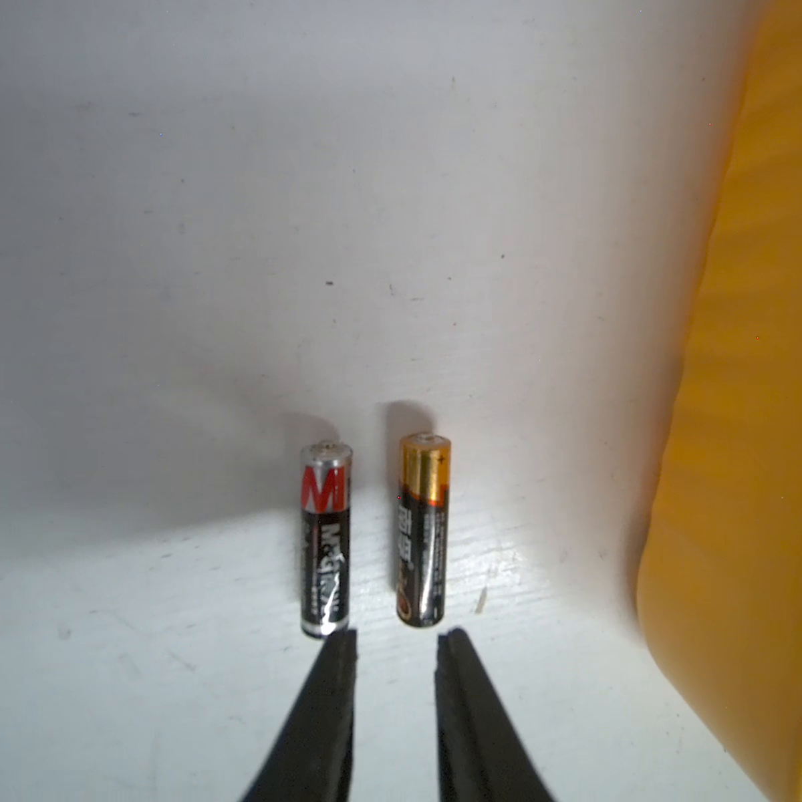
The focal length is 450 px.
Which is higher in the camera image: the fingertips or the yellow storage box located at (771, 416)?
the yellow storage box located at (771, 416)
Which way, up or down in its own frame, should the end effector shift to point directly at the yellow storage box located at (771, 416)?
up
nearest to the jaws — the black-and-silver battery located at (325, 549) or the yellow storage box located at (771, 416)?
the black-and-silver battery
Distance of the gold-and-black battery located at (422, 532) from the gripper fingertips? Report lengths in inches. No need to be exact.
1 inch
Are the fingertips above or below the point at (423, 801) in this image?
above
